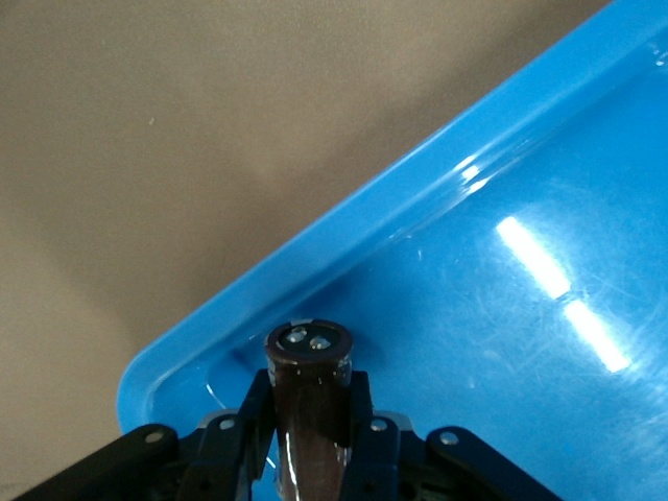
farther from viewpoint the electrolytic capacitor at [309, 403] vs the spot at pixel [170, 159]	The spot at pixel [170, 159].
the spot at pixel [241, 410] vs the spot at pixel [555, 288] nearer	The spot at pixel [241, 410].
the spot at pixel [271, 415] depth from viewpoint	145 millimetres.
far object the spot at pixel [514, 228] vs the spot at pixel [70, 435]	The spot at pixel [70, 435].
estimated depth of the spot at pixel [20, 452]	203 millimetres.
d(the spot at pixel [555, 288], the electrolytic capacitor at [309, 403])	98 millimetres.
